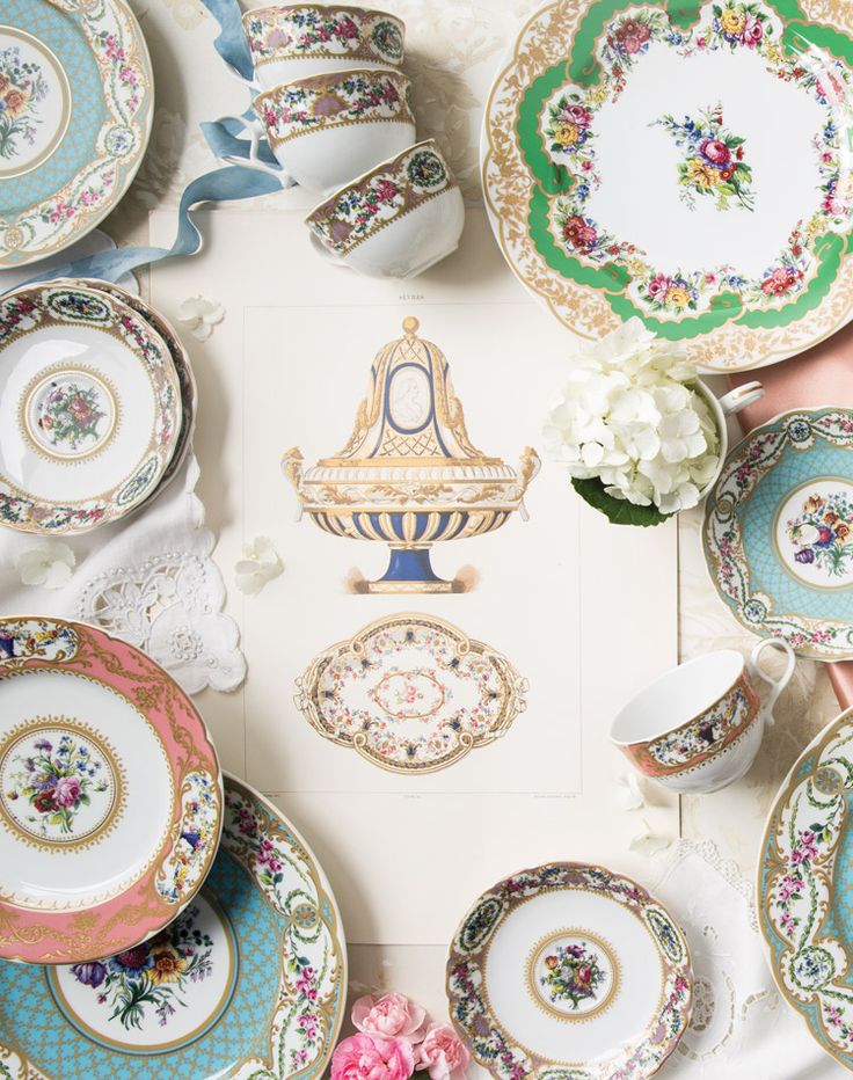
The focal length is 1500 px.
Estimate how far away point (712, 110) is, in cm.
85.9
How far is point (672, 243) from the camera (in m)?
0.864
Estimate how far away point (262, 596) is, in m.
0.878
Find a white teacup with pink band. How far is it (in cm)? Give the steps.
Position in the image: (702, 721)
Edges: (635, 765), (795, 658)
Span in the image = √((795 - 635)² + (765 - 658)²) = 192 px
Real span ≈ 10.5 cm
Depth = focal length × real span / span in the image = 1500 × 10.5 / 192 = 82.0 cm
